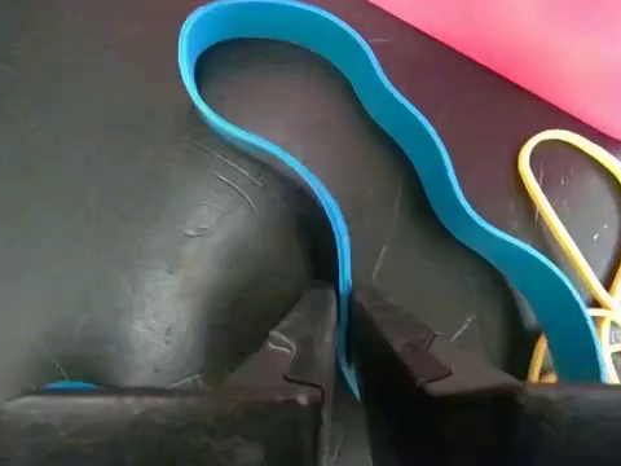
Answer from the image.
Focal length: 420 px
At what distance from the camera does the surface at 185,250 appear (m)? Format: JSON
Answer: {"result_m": 0.114}
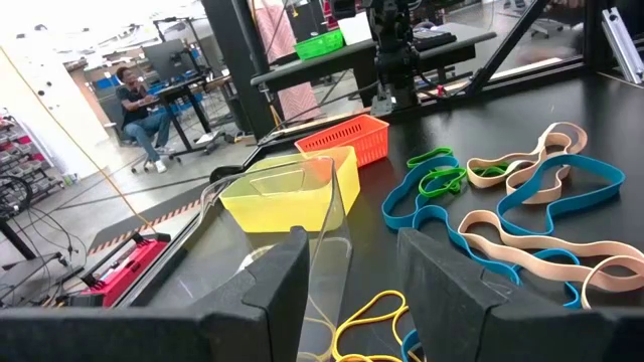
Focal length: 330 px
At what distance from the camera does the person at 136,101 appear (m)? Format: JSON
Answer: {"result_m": 4.194}
